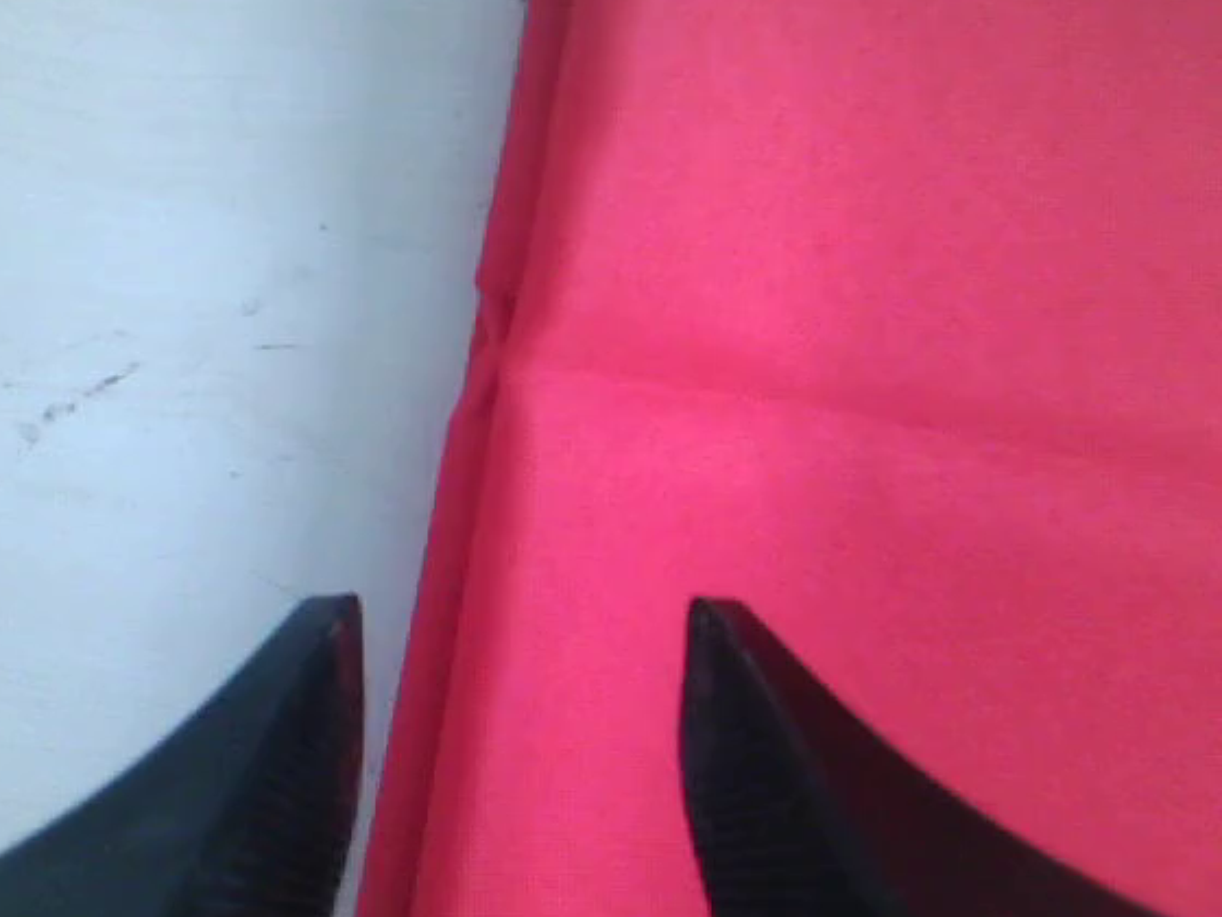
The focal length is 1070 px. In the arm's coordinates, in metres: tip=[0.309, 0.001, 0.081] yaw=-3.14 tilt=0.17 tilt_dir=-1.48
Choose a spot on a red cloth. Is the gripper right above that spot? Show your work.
Red cloth: at (856, 350)
Where the gripper would land: (534, 460)
Gap right in the image: about 0.064 m
Gap up in the image: about 0.022 m
Image right, in the arm's axes = (cos(yaw), sin(yaw)) = (cos(-3.14), sin(-3.14)) = (-1.000, -0.002)
Image up, in the arm's axes = (-sin(yaw), cos(yaw)) = (0.002, -1.000)
Move = gap right * image right + gap up * image up = 0.064 * (-1.000, -0.002) + 0.022 * (0.002, -1.000) = (-0.064, -0.022) m
New position = tip + move = (0.309, 0.001) + (-0.064, -0.022) = (0.245, -0.021) m
Length of the move = sqrt((-0.064)^2 + (-0.022)^2) = 0.068 m
Lined up (within 0.02 m)? 0.068 >= 0.02, so no
